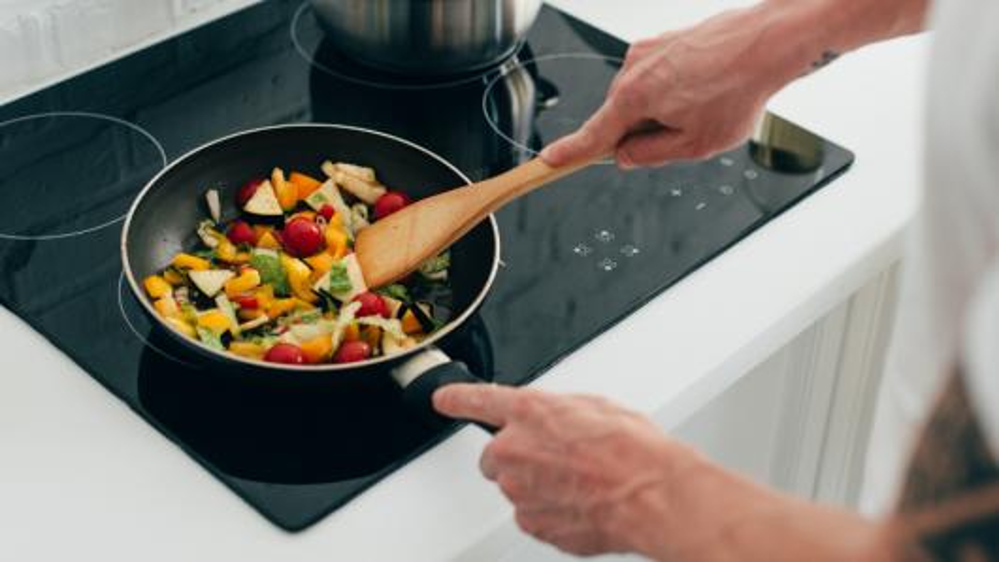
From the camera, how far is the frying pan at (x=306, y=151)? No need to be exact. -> 160 centimeters.
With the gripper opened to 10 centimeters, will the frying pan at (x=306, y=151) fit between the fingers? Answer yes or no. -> No.
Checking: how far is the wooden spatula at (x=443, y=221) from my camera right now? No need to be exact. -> 149 centimeters.
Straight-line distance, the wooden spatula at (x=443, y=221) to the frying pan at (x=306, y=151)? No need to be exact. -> 15 centimeters.
